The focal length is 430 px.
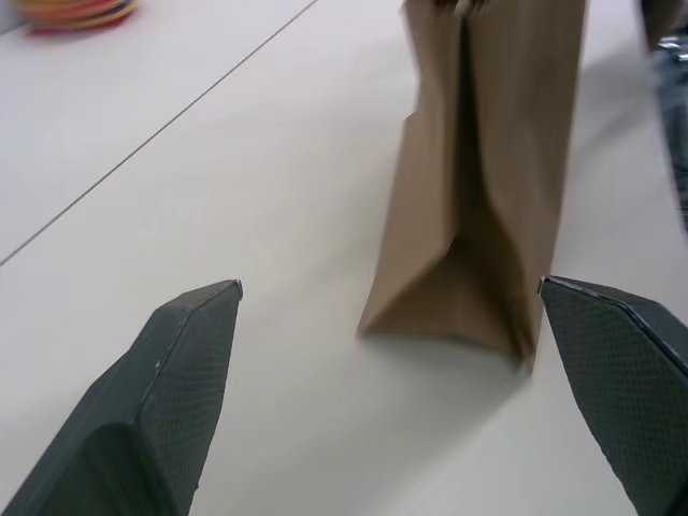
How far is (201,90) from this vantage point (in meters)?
0.36

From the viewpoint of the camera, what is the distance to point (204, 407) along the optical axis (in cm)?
7.1

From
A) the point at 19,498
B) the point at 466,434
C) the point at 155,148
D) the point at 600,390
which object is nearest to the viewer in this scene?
the point at 19,498

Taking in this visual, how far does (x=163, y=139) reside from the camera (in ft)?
1.04

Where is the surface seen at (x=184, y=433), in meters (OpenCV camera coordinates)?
(-0.024, 0.026, 0.063)

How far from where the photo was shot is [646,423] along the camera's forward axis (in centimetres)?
6.6

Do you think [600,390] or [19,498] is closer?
[19,498]

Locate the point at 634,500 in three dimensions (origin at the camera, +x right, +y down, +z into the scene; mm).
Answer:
(52, 42, 73)

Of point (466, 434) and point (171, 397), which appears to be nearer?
point (171, 397)

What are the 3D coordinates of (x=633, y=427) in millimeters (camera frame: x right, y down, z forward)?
(48, 28, 69)

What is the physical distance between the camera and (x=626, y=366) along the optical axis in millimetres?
70

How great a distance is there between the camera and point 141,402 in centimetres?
5.8

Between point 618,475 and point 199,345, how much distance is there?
0.08 m

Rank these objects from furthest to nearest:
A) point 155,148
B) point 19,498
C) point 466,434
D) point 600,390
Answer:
1. point 155,148
2. point 466,434
3. point 600,390
4. point 19,498

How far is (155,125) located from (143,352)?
1.025 ft

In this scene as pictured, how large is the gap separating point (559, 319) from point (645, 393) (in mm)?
31

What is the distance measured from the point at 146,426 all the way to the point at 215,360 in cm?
2.4

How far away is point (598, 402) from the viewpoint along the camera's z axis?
79 mm

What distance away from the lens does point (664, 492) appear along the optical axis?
0.06m

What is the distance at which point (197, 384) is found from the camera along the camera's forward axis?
6.8 centimetres

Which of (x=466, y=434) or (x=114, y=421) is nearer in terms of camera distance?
(x=114, y=421)
